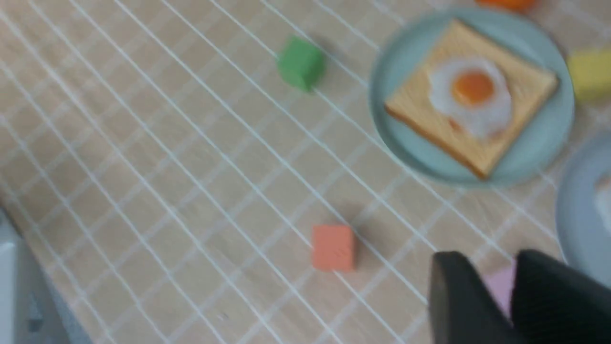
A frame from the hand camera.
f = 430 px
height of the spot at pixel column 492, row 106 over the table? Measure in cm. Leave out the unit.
4.2
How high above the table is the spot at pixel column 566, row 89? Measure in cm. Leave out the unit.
2.2
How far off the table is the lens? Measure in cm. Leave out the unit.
41.0
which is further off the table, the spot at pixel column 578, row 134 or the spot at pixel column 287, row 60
spot at pixel column 287, row 60
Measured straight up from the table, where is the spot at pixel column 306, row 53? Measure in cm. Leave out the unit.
3.4
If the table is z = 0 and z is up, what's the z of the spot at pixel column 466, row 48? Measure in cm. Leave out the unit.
2.8
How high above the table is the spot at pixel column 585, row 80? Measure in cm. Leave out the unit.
3.6
